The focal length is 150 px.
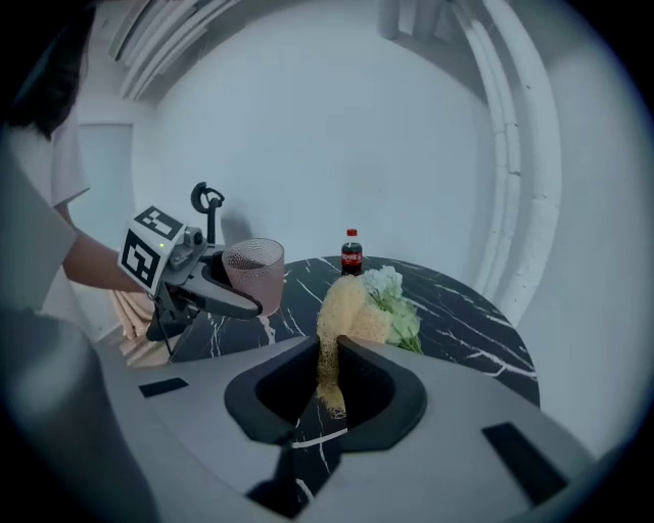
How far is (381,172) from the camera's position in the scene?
67.9cm

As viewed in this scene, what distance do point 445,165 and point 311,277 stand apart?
0.811 meters

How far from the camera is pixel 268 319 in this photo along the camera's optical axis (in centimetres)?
32.7

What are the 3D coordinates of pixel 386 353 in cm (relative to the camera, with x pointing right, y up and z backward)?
(3.2, -5.1, -7.4)

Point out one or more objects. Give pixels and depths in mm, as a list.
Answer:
- yellow loofah sponge [346, 312]: 113 mm

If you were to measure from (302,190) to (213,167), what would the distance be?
80.2cm

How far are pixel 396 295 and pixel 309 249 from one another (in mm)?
727

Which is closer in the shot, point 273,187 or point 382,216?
point 382,216

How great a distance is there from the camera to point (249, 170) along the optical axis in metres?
0.857

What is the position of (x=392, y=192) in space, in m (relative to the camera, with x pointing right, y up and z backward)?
(0.319, 0.341, -0.698)

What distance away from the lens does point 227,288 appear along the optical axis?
0.160m

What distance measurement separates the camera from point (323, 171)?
0.755m

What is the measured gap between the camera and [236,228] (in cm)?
104.5

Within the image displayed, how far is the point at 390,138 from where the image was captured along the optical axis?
1.984ft

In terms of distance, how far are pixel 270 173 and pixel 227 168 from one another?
0.390 m

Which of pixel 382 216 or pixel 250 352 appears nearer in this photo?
pixel 250 352

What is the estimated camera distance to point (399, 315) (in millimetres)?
220

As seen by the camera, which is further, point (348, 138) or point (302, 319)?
point (348, 138)
